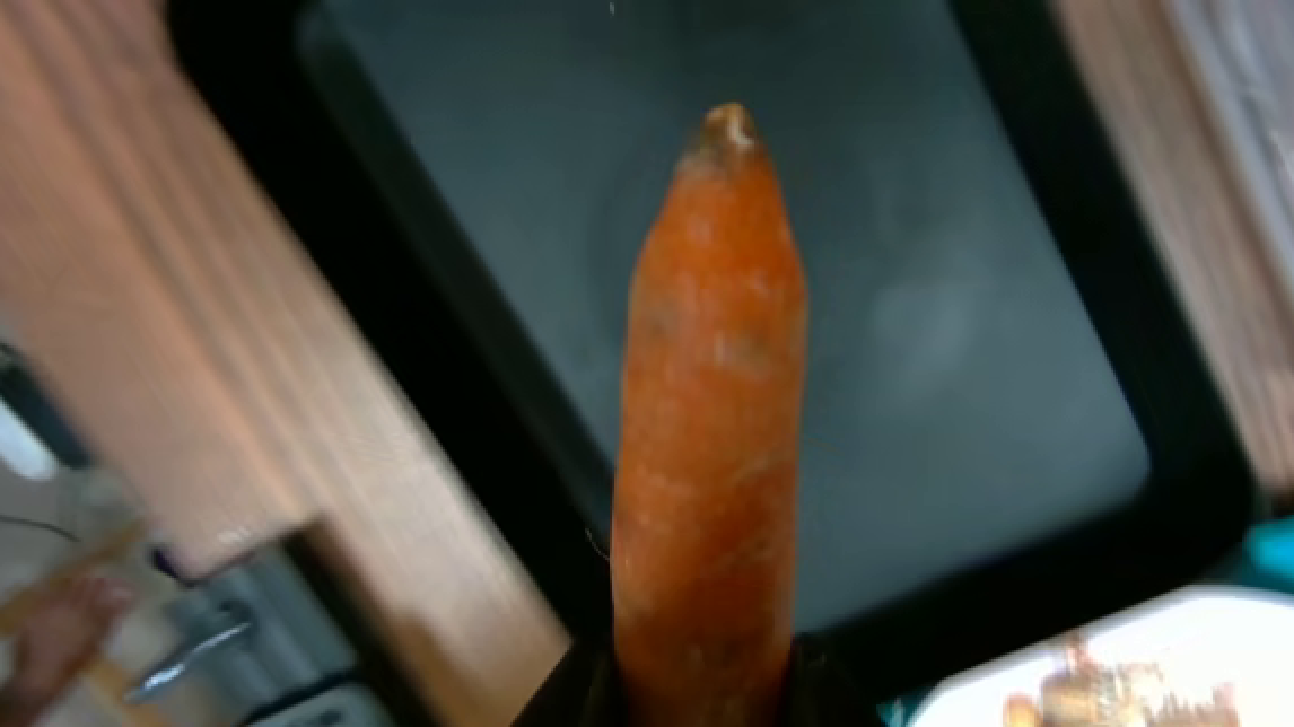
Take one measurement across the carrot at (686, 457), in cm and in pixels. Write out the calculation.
Physical span ≈ 2.0 cm
Edges: (620, 454), (796, 462)
Span in pixels = √((796 − 620)² + (462 − 454)²) = 176 px
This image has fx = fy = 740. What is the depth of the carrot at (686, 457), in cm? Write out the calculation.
Distance from the camera = focal length × physical span ÷ span in pixels = 740 × 2.0 ÷ 176 = 8.4 cm
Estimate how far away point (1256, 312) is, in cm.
20.6
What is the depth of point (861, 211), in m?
0.209
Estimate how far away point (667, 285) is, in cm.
7.8
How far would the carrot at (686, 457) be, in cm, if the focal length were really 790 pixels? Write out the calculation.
Distance from the camera = focal length × physical span ÷ span in pixels = 790 × 2.0 ÷ 176 = 9.0 cm
